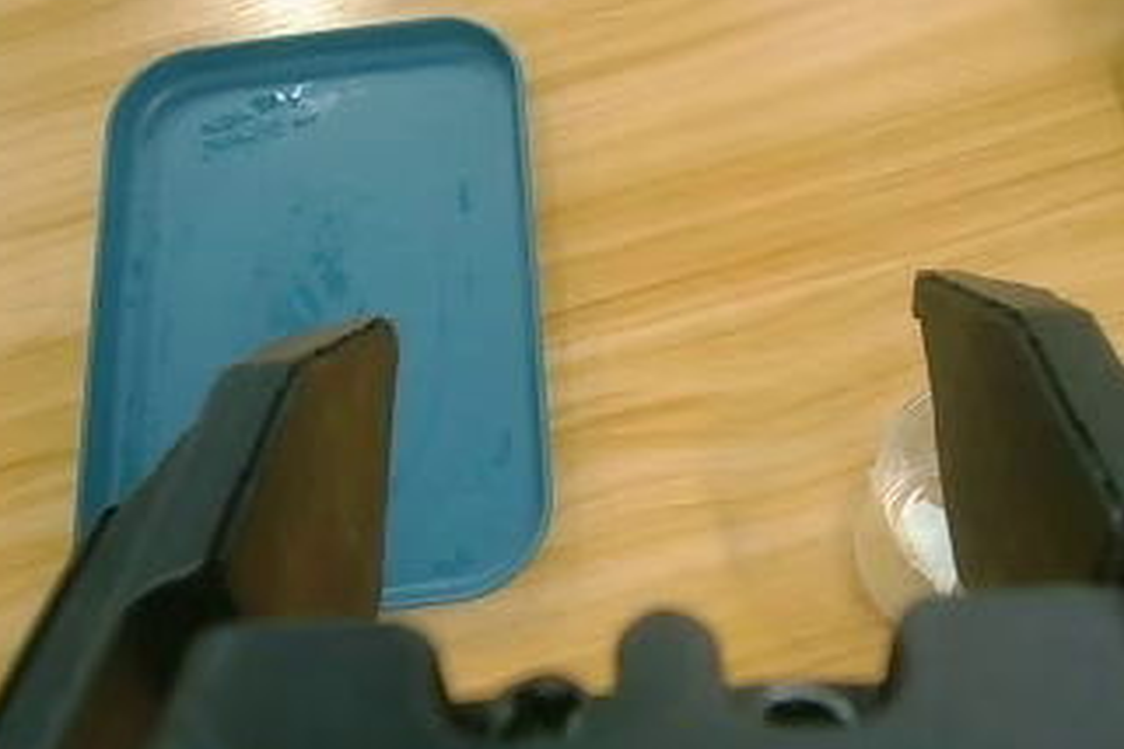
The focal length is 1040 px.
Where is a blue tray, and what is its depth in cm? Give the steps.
Pixel: (309, 180)
Endpoints: (96, 313), (537, 313)
Size in the image = 537 - 96 = 441 px
Actual size ≈ 17.1 cm
Distance = focal length * actual size / size in the image = 1040 * 17.1 / 441 = 40.3 cm
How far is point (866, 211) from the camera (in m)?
0.39
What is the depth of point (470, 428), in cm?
37.9
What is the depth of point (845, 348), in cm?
37.8
